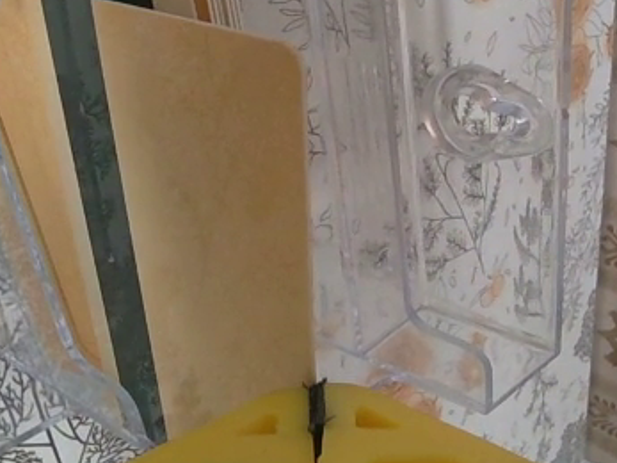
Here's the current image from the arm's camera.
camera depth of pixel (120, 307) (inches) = 5
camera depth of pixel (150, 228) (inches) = 4
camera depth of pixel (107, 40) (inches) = 3
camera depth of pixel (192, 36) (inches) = 3
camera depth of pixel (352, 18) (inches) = 8
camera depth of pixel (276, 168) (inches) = 3
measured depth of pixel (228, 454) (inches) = 3
